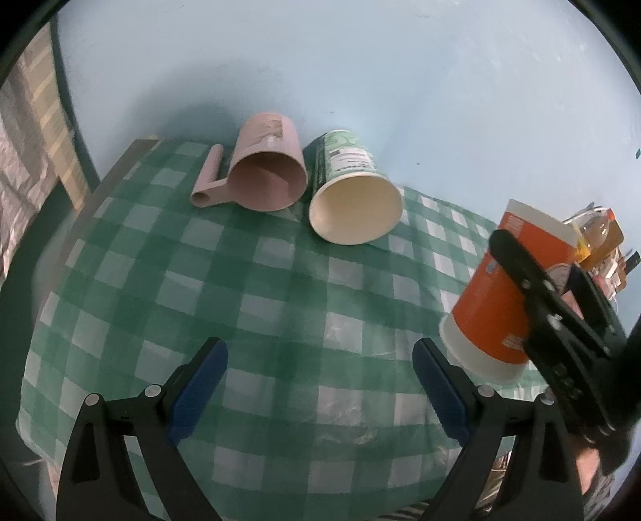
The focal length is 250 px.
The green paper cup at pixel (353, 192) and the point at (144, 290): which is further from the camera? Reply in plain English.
Between the point at (144, 290) and the green paper cup at pixel (353, 192), the one that lies farther from the camera is the green paper cup at pixel (353, 192).
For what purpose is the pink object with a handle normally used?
It is normally used for holding and drinking beverages.
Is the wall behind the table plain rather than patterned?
Yes, the wall behind the table is plain.
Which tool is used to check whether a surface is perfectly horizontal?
A spirit level
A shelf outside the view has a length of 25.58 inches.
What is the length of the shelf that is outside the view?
The shelf is 25.58 inches long.
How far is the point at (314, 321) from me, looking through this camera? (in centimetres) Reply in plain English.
The depth of the point at (314, 321) is 19.9 centimeters.
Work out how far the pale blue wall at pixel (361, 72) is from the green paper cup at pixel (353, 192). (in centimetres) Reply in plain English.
The distance from the pale blue wall at pixel (361, 72) to the green paper cup at pixel (353, 192) is 14.7 centimeters.
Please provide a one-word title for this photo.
Cups
